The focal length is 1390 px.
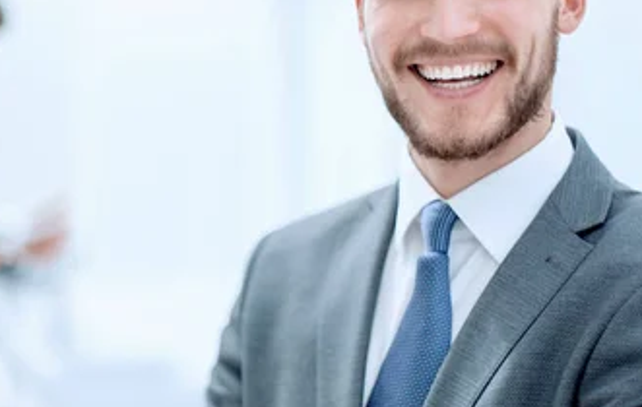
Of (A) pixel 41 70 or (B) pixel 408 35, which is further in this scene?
(A) pixel 41 70

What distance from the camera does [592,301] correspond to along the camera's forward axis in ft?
3.85

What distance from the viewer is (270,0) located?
4339 millimetres

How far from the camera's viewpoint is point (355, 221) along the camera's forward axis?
1.44 m

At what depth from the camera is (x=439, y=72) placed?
1.23m

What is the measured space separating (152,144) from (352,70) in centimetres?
118

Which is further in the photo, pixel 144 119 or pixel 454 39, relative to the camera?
pixel 144 119

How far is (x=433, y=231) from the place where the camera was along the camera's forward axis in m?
1.31

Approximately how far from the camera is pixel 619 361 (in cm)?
113

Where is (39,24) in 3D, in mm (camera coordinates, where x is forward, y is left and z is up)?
(8593, 1747, 1117)

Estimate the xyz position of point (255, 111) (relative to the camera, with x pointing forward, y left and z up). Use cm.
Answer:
(444, 21, 29)

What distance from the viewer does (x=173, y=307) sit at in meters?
4.96

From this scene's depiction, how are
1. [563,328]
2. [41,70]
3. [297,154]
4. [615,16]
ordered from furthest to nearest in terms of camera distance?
[41,70]
[297,154]
[615,16]
[563,328]

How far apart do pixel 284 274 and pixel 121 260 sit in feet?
12.3

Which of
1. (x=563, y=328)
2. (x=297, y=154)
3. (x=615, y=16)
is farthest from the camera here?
(x=297, y=154)

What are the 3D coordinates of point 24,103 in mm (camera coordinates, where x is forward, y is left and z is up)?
(8673, 1865, 630)

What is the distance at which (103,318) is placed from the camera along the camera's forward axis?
17.3ft

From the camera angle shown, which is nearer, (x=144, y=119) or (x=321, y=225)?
(x=321, y=225)

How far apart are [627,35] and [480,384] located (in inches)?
61.2

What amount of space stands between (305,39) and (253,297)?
2979 millimetres

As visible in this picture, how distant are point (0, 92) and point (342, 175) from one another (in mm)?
4916

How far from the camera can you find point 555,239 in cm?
122

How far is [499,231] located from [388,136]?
2460 mm
